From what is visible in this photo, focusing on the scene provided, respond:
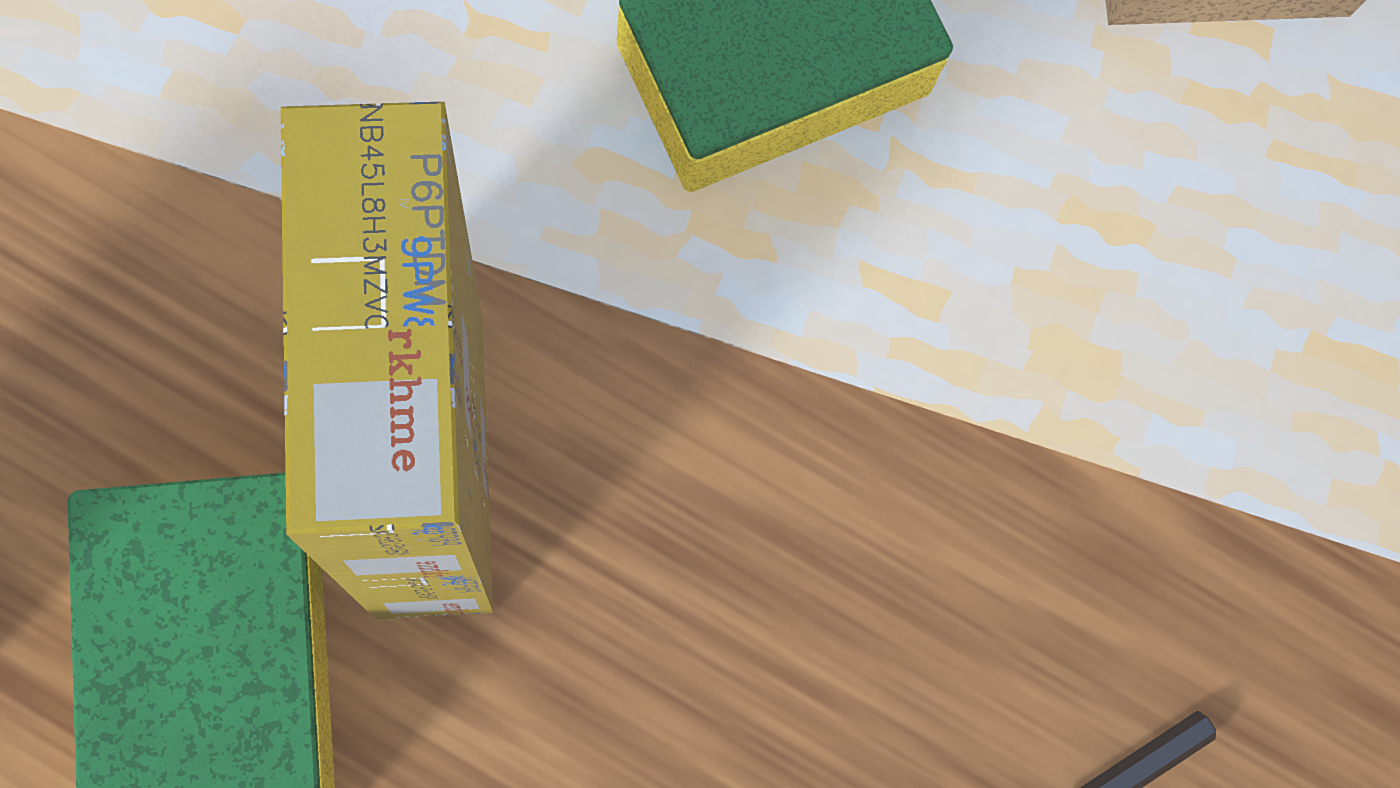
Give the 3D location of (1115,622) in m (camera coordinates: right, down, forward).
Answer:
(0.125, 0.069, 0.561)

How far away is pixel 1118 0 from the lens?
588 millimetres

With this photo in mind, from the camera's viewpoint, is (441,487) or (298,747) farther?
(298,747)

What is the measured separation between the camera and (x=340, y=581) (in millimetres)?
451

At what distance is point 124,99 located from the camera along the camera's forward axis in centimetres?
57.2

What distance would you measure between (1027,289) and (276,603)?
246 millimetres

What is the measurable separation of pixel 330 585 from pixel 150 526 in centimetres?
6.0

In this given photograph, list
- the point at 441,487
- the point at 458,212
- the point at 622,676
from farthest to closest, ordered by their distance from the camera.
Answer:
the point at 622,676 → the point at 458,212 → the point at 441,487

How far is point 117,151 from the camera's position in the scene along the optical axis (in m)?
0.570

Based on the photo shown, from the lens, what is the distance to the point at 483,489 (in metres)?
0.513

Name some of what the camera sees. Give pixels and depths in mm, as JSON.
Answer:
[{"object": "box", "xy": [383, 360], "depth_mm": 379}]

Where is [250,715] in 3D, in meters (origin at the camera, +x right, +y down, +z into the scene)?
(-0.121, 0.086, 0.499)

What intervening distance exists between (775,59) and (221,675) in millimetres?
237

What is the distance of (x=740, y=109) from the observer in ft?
1.791

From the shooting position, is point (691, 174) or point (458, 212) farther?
point (691, 174)

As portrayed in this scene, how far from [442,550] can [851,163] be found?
0.758 ft

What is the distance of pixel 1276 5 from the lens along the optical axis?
59.3cm

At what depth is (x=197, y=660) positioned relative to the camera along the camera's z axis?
0.501 meters
